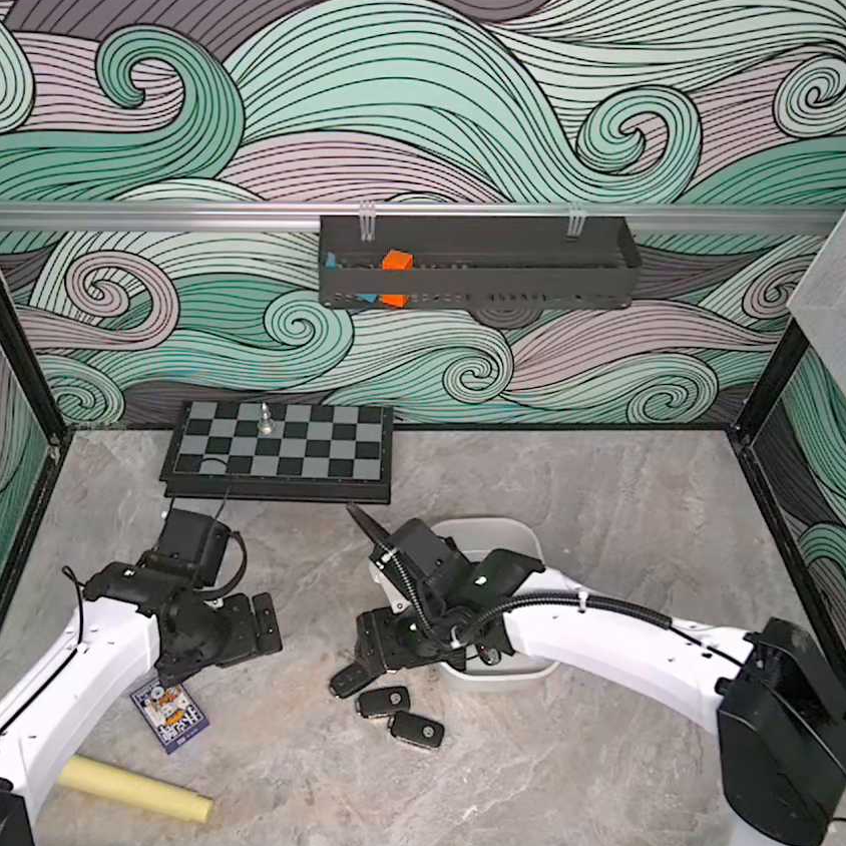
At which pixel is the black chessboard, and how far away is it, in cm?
(322, 452), 115.3 cm
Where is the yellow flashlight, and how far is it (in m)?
(99, 781), 0.841 m
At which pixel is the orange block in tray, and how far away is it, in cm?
(393, 259), 88.9 cm
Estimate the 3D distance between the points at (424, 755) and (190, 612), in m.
0.396
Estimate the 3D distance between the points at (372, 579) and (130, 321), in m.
0.540
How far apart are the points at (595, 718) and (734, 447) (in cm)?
58.0
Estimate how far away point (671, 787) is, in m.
0.861
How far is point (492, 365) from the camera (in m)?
1.198
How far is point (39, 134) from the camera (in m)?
0.906
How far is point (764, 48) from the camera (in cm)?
83.8
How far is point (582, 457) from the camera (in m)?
1.204
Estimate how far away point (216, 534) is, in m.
0.705
